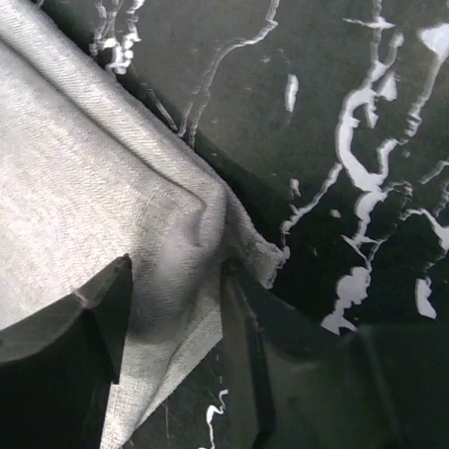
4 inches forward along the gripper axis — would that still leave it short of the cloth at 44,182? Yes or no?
No.
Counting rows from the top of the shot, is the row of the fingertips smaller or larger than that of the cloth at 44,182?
Larger.
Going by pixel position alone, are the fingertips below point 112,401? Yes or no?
No.
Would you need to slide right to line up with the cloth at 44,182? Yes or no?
No.
